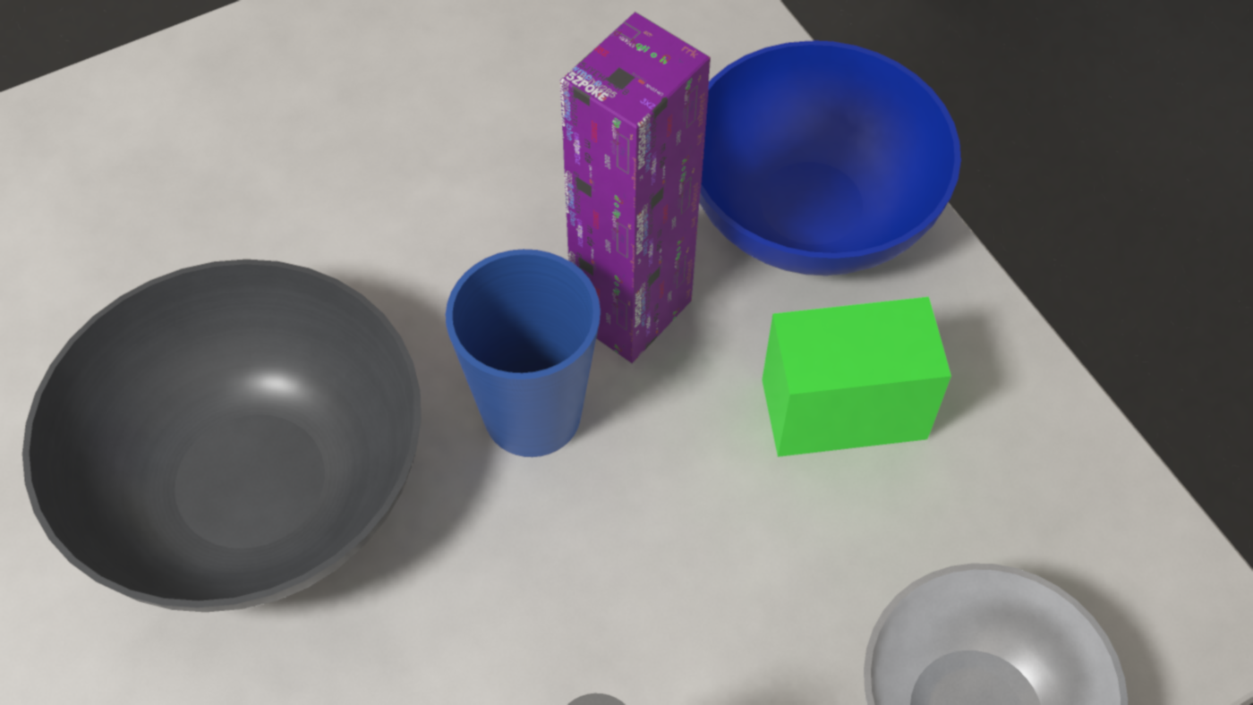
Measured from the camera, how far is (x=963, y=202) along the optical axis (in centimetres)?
186.2

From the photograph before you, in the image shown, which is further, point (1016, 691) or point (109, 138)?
point (109, 138)

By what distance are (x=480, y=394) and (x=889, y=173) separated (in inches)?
10.53

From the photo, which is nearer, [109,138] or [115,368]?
[115,368]

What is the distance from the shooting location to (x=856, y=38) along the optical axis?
78.63 inches

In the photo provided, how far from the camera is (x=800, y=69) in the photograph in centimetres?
82.1

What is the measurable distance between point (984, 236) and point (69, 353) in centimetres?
133.0

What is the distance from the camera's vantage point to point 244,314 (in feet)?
2.438

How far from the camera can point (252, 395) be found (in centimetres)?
75.2

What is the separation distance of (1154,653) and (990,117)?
132.8cm

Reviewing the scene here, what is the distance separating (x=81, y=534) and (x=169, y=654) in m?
0.066

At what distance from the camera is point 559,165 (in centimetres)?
83.4

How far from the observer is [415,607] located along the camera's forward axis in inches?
27.66

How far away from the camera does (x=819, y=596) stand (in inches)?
27.81

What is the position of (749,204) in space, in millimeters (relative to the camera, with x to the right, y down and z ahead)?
(65, -78, 815)

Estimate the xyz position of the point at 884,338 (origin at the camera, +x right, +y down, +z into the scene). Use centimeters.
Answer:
(11.8, -0.6, 70.6)

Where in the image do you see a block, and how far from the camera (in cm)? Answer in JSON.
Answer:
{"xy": [854, 376], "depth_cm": 69.5}

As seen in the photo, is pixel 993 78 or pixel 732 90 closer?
pixel 732 90
